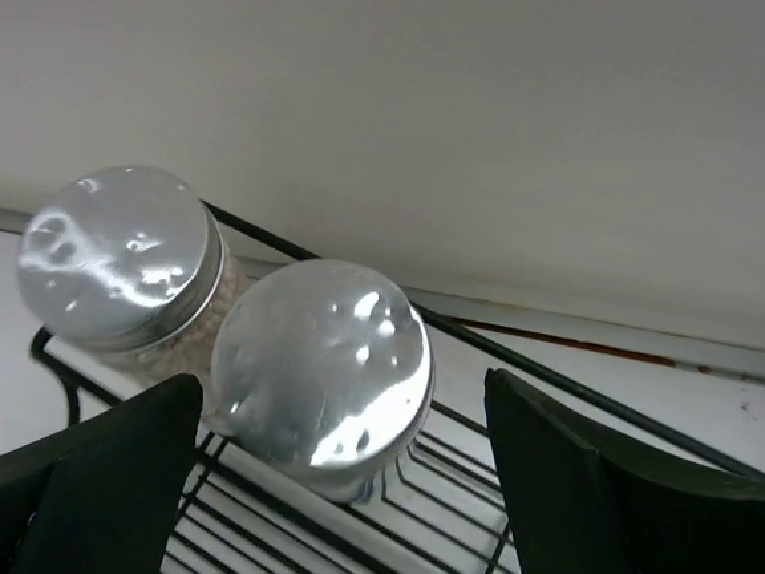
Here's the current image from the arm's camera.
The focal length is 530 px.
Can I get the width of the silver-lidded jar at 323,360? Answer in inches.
About 2 in.
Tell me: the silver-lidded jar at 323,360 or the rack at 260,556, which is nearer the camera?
The nearer one is the silver-lidded jar.
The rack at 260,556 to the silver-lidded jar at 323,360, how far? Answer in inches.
Straight line: 12 in.
